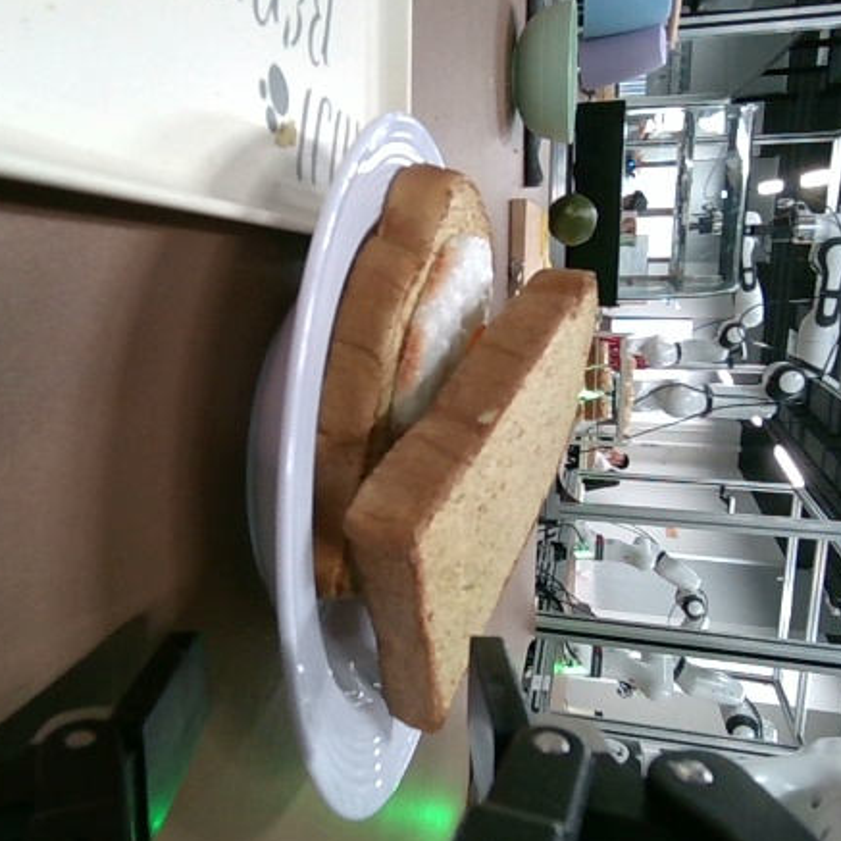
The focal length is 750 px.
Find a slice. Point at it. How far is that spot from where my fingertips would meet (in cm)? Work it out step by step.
Where the fingertips would meet: at (332, 696), depth ≈ 16.4 cm
Slice: at (439, 520), depth ≈ 18.4 cm
Ahead = object depth - fingertip depth = 18.4 - 16.4 = 2.0 cm
Right of the fingertips ≈ 2.5 cm
Down from the fingertips ≈ -3.6 cm
Total distance = √(ahead² + right² + down²) = √(2.0² + 2.5² + (-3.6)²) = 4.8 cm
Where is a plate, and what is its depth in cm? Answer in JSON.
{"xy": [358, 751], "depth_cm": 21.2}
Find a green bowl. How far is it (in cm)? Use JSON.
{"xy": [547, 50], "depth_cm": 70.0}
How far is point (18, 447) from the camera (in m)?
0.125
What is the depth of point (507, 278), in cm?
76.6
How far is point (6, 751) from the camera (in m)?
0.125
